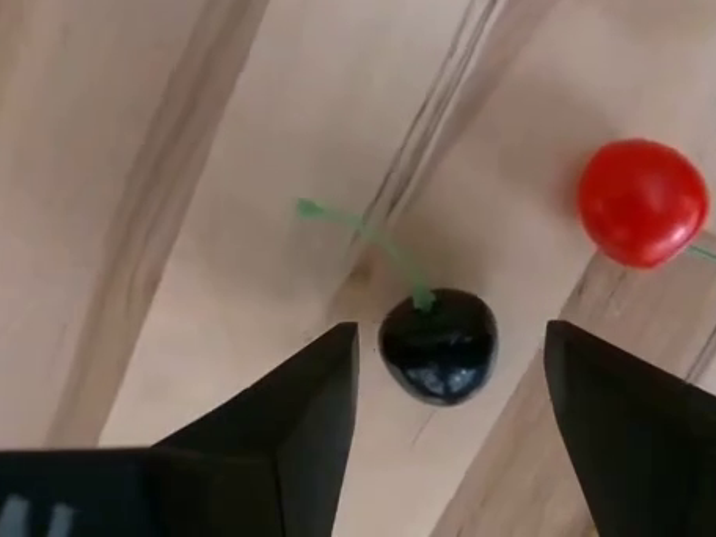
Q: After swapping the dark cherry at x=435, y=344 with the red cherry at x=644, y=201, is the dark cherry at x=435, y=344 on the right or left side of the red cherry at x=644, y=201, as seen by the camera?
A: Right.
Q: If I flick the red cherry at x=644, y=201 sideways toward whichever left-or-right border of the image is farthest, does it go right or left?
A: Left.
